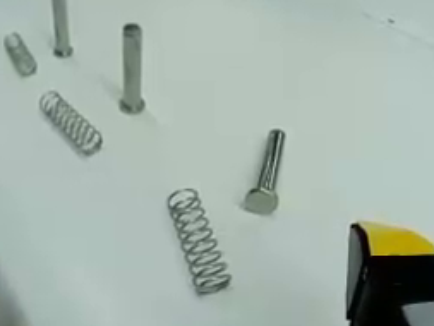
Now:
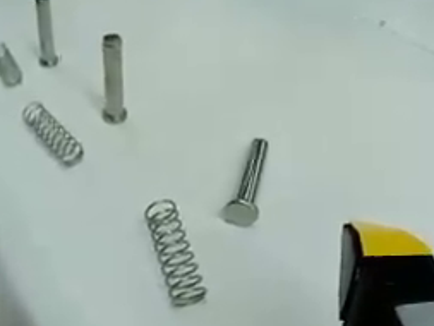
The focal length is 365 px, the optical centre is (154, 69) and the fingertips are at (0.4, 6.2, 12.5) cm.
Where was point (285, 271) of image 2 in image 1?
[303, 261]
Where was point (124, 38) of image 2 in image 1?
[143, 28]
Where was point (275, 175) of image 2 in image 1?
[292, 166]
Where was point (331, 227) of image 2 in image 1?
[343, 224]
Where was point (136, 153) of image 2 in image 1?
[155, 143]
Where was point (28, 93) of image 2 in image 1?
[43, 83]
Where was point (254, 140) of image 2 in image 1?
[272, 131]
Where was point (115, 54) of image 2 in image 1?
[135, 43]
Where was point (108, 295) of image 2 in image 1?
[131, 285]
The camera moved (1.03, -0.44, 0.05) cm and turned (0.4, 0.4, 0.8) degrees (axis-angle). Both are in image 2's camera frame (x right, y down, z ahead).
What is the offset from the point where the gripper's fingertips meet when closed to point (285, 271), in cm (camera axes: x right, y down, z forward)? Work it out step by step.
Match in image 1: (303, 261)
Lens distortion: too large to triangulate
Depth by eye ≈ 14.3 cm
Right of the camera ≈ 6.1 cm
Down from the camera ≈ 9.4 cm
From the fingertips = (right, down, depth) − fingertips = (6.1, 9.4, 14.3) − (0.4, 6.2, 12.5) = (5.7, 3.2, 1.8) cm
Is that point where the fingertips would close? no
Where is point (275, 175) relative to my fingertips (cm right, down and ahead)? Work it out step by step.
Match in image 1: (292, 166)
Lens distortion: too large to triangulate
Depth by eye ≈ 19.8 cm
Right of the camera ≈ 7.0 cm
Down from the camera ≈ 6.2 cm
From the fingertips = (right, down, depth) − fingertips = (7.0, 6.2, 19.8) − (0.4, 6.2, 12.5) = (6.6, 0.0, 7.3) cm
Is that point where the fingertips would close? no
